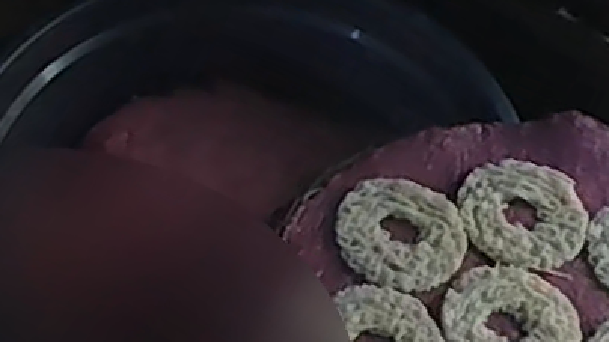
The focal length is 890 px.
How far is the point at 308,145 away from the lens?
0.81 meters

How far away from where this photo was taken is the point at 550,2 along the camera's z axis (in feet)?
3.16

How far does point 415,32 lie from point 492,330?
10.94 inches

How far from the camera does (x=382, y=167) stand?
61.6 centimetres

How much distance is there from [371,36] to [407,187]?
20.1 centimetres

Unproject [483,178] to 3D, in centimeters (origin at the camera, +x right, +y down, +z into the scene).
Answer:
(12.1, 0.4, 61.8)

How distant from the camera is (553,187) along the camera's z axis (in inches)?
24.29

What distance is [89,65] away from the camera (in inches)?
29.94

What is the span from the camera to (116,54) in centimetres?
76.6

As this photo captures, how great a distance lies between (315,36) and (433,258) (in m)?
0.28

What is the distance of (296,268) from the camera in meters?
0.57

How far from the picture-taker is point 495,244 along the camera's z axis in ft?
1.93

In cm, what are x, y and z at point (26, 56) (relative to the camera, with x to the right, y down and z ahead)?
(-21.9, -9.0, 68.6)

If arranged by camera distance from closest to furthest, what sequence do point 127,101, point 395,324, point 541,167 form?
1. point 395,324
2. point 541,167
3. point 127,101

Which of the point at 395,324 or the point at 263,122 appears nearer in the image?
the point at 395,324

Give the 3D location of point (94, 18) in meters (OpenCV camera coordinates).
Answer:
(-0.176, -0.127, 0.729)

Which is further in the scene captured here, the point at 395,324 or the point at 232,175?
the point at 232,175

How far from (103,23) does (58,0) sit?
0.211 feet

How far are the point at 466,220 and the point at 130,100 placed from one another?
34.3cm

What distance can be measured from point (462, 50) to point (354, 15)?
4.07 inches

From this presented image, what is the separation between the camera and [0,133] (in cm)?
68.2

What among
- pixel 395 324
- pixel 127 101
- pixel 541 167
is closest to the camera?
pixel 395 324
